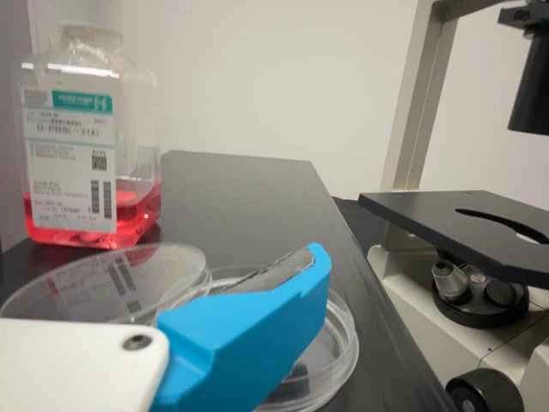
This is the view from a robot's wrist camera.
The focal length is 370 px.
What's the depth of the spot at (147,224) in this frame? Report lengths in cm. I'd say 29.5 centimeters.
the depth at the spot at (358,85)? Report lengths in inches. 37.9 inches or so.
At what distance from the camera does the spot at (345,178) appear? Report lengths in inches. Roughly 40.8 inches from the viewpoint.
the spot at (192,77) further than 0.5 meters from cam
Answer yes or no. yes
